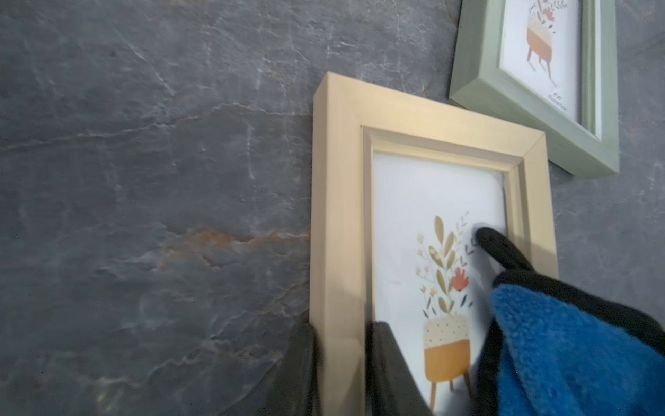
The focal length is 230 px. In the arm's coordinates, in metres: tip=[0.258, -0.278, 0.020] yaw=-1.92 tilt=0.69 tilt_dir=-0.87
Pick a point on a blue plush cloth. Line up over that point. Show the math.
Blue plush cloth: pixel (573, 367)
Where the gripper would land: (334, 336)
Offset right in the image ≈ 0.079 m
Offset up in the image ≈ -0.007 m
Image right, in the arm's axes = (cos(yaw), sin(yaw)) = (cos(-1.92), sin(-1.92)) = (-0.342, -0.940)
Image up, in the arm's axes = (-sin(yaw), cos(yaw)) = (0.940, -0.342)
Move = offset right · image right + offset up · image up = 0.079 · (-0.342, -0.940) + (-0.007) · (0.940, -0.342) = (-0.034, -0.072) m
New position = tip + move = (0.258, -0.278) + (-0.034, -0.072) = (0.224, -0.350) m
Distance to move = √((-0.034)² + (-0.072)²) = 0.080 m
Lined up before moving (within 0.02 m)? 0.080 ≥ 0.02, so no
